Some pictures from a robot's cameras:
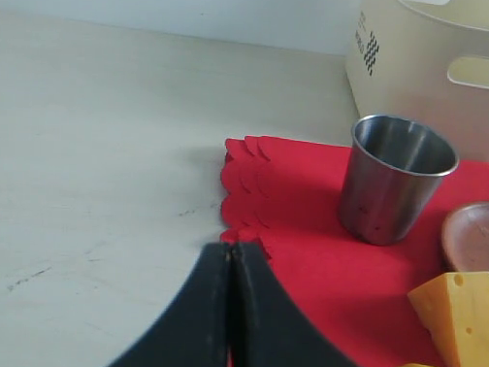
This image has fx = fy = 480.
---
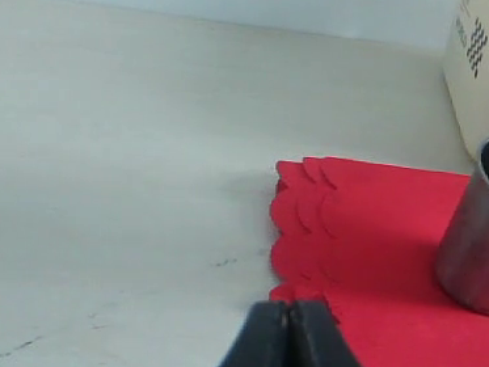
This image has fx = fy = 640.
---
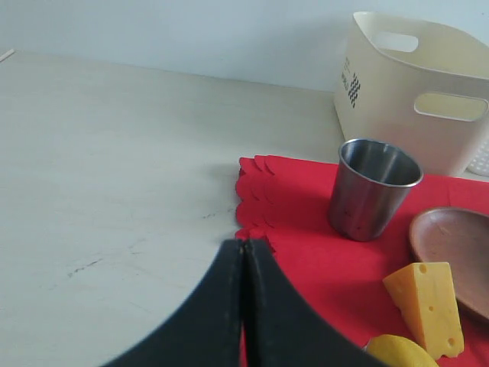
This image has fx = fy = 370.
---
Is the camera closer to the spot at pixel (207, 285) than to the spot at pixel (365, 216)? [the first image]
yes
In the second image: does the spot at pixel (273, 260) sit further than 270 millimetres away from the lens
yes
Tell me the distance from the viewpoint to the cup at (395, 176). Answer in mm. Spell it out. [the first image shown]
three hundred twenty-one millimetres
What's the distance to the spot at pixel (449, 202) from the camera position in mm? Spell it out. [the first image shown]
four hundred twenty millimetres
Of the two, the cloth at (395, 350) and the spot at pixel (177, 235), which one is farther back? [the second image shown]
the spot at pixel (177, 235)
